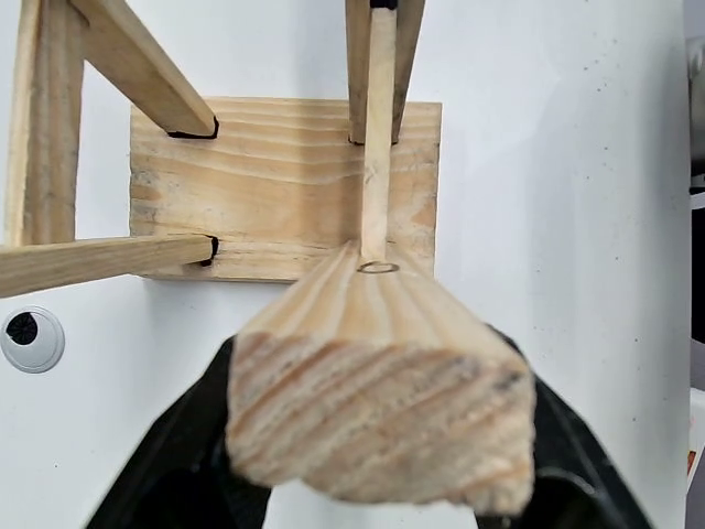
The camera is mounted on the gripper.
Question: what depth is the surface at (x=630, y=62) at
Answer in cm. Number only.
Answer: 26.3

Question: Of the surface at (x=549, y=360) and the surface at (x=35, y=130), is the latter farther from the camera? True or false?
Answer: False

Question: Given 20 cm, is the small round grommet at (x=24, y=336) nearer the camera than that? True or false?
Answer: False

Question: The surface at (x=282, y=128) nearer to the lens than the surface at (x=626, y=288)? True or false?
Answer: True

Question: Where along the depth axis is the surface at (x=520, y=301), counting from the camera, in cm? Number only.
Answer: 27.5

